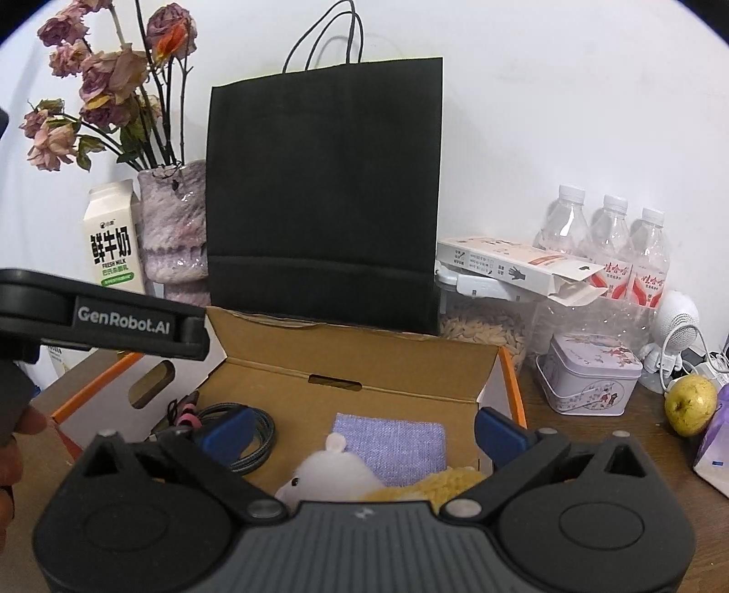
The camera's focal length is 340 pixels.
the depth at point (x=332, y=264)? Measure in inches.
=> It's roughly 12.9 inches from the lens.
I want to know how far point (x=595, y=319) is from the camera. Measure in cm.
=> Approximately 34.4 centimeters.
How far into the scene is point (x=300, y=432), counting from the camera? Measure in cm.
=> Maybe 29.2 centimeters.
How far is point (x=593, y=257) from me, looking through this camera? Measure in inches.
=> It's about 12.8 inches away.
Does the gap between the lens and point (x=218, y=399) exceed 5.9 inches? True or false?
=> true
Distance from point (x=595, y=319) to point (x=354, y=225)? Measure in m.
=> I get 0.303 meters.
